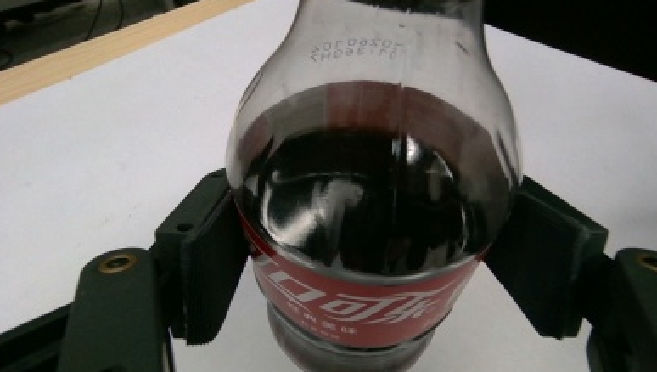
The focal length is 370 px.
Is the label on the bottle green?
No, it's red.
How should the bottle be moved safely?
Keep it upright and grip it firmly without squeezing too hard, so that it doesn't spill or get crushed.
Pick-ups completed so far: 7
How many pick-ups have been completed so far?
7 pick-ups
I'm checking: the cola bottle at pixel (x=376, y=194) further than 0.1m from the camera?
No
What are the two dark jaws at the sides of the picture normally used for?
They close around things to hold them so they can be picked up and moved.
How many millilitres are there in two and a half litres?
2,500 millilitres
